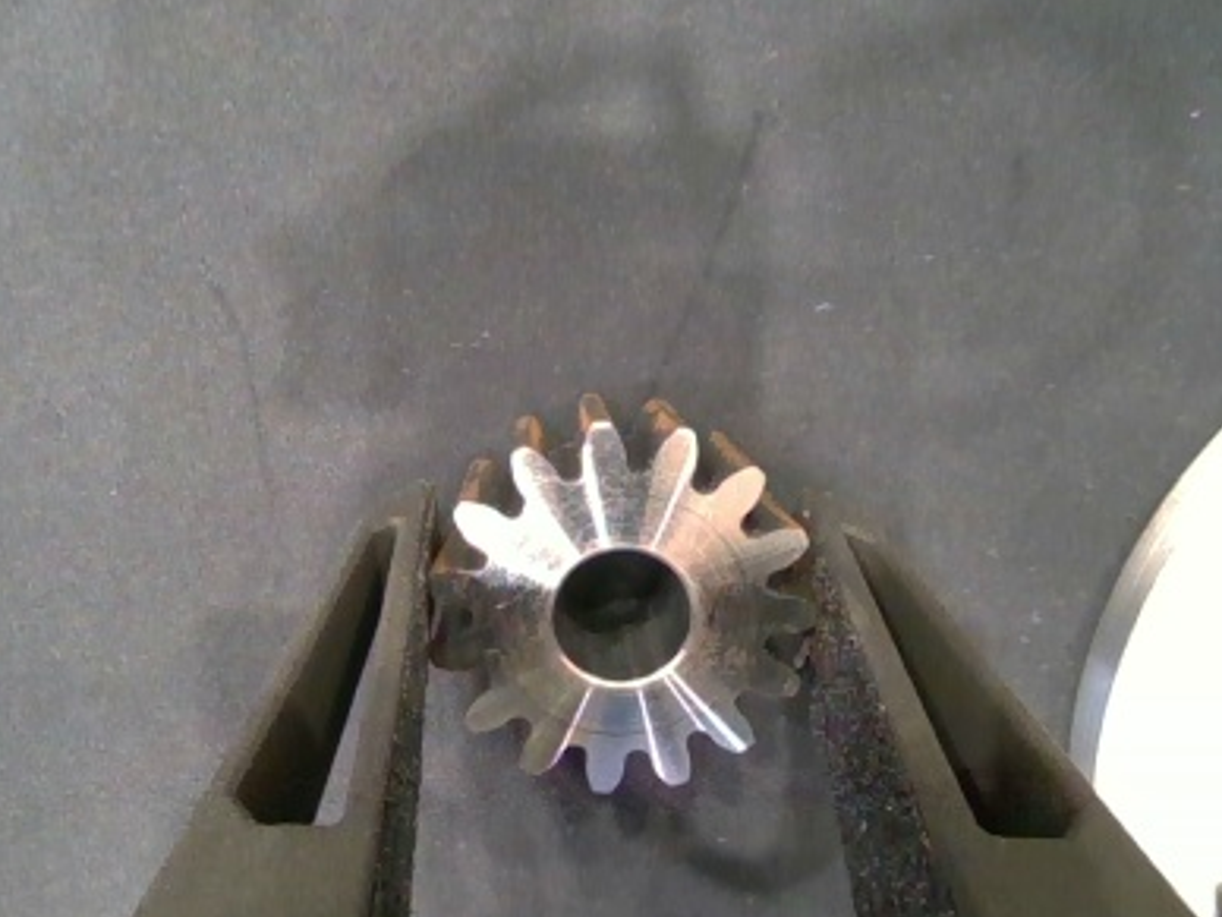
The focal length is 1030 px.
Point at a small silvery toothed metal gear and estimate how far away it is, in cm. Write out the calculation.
Position in the image: (612, 612)
Edge pixels: (623, 436), (623, 776)
Size in pixels = 776 - 436 = 340 px
True size ≈ 4.2 cm
Distance from the camera = focal length × true size / size in pixels = 1030 × 4.2 / 340 = 12.7 cm
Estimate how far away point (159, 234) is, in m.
0.126
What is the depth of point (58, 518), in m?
0.135
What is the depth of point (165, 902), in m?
0.071
